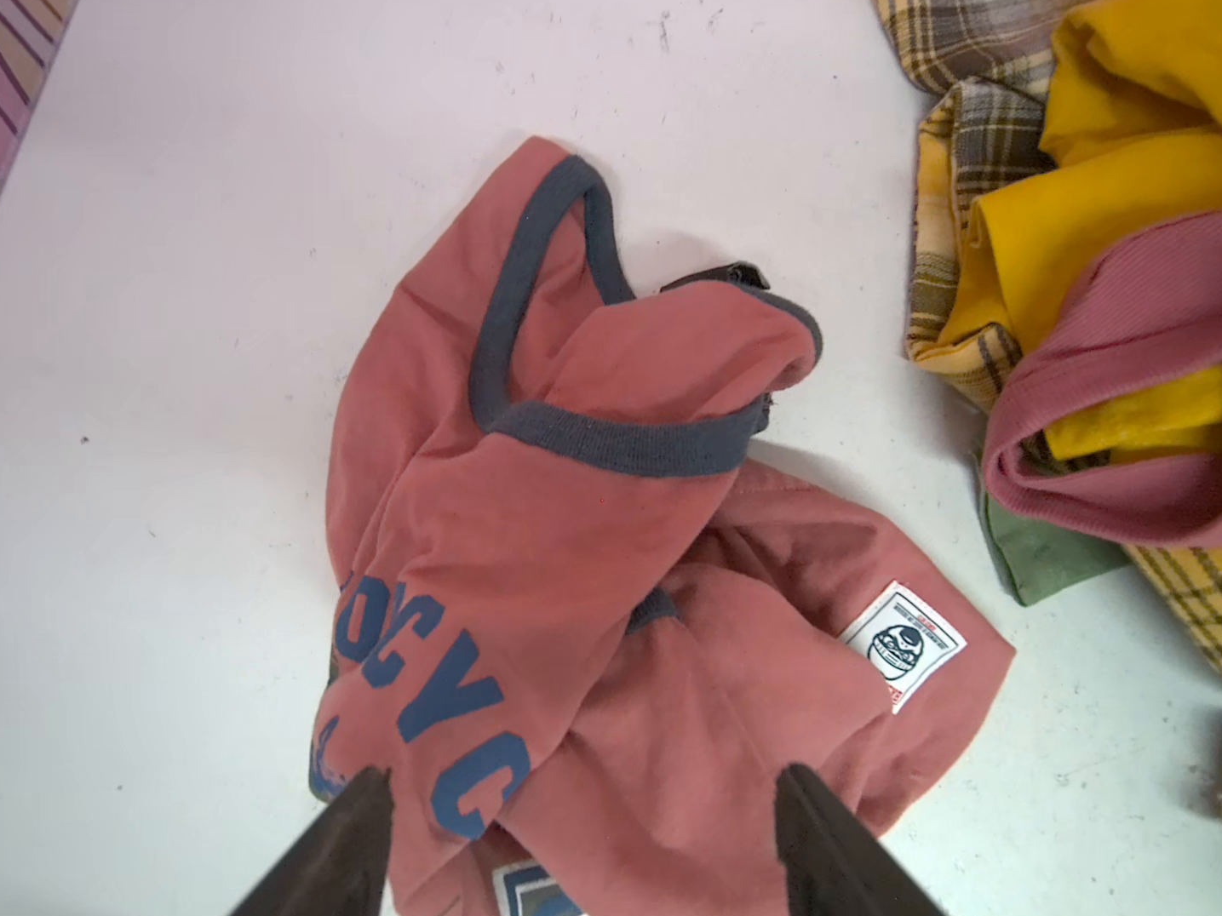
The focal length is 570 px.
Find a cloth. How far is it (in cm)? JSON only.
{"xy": [556, 523], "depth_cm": 18.2}
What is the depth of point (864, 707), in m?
0.205
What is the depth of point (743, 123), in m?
0.294
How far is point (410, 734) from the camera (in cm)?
14.3
